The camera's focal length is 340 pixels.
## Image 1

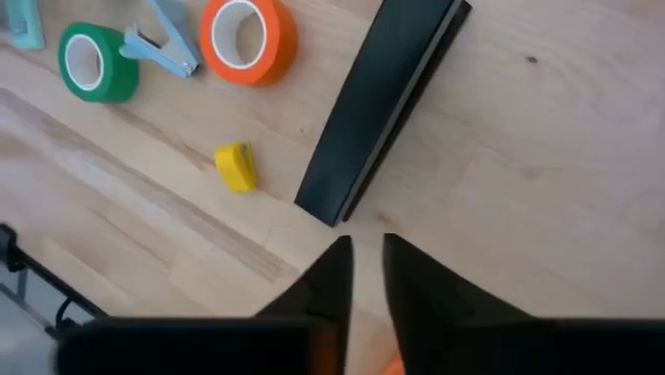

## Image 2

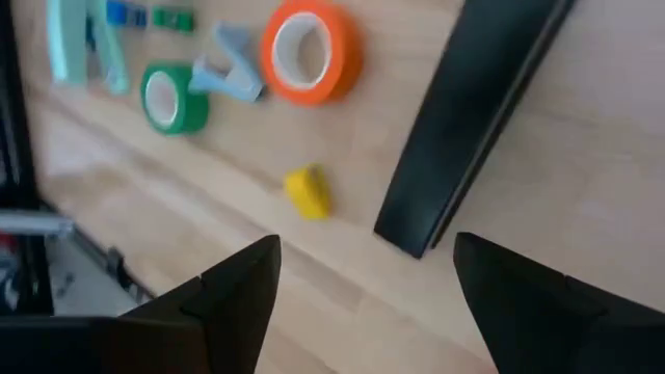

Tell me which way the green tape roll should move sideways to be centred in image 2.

Right

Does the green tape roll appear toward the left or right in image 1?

Left

